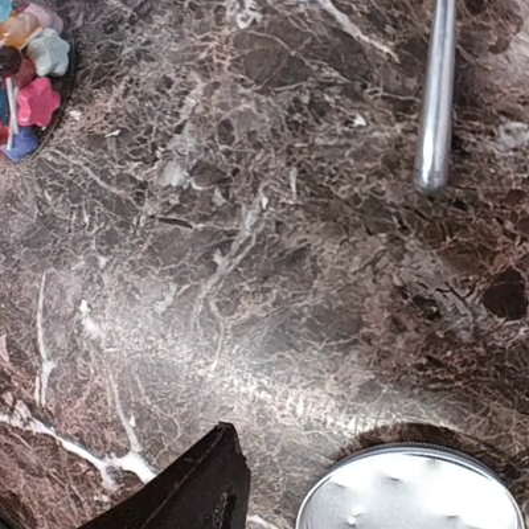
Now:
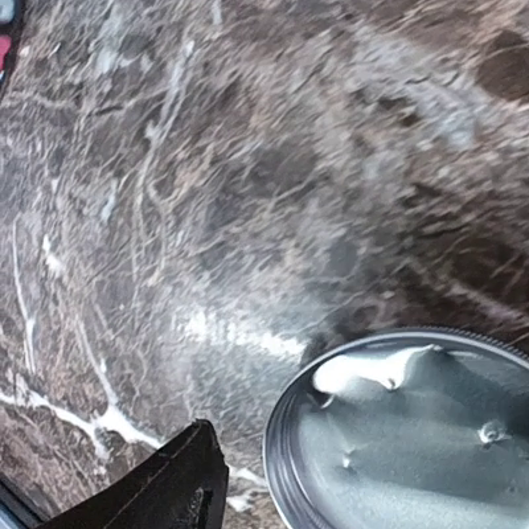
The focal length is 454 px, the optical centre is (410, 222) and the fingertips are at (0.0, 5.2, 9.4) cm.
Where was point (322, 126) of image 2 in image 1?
[370, 303]
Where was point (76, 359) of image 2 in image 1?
[101, 408]
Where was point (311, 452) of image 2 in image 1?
[326, 515]
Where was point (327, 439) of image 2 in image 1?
[337, 505]
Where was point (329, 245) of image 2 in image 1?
[361, 383]
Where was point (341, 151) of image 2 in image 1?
[381, 324]
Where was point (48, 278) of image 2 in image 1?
[81, 336]
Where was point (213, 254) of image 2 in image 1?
[264, 368]
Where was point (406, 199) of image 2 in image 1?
[420, 365]
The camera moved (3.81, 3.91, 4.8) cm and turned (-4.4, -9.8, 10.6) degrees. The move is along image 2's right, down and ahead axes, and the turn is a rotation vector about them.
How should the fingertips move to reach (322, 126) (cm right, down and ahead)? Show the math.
Match in image 1: (370, 303)
Lens distortion: small
Without the rotation = (370, 303) rotated by (4.4, 9.8, -10.6) degrees = (460, 266)
Parallax in y = 266 - 126 = 140 px
Pixels from centre = 266 - 222 = 44 px
Depth = (focal length × move down - pixels from centre × move ahead) / parallax = (454 × 3.91 - 44 × 4.8) / 140 = (1775.14 - 211.2) / 140 = 1563.94 / 140 = 11.2 cm
Right of the camera ≈ -2.3 cm
Down from the camera ≈ -2.5 cm
From the fingertips = (right, down, depth) - fingertips = (-2.3, -2.5, 11.2) - (0.0, 5.2, 9.4) = (-2.3, -7.7, 1.8) cm
Would the fingertips close on that exact spot? no
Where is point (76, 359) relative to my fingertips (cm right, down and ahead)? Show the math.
Match in image 1: (101, 408)
Lens distortion: too large to triangulate
Depth ≈ 14.0 cm
Right of the camera ≈ -13.2 cm
Down from the camera ≈ 5.4 cm
From the fingertips = (right, down, depth) - fingertips = (-13.2, 5.4, 14.0) - (0.0, 5.2, 9.4) = (-13.2, 0.2, 4.6) cm
Would the fingertips close on that exact spot? no
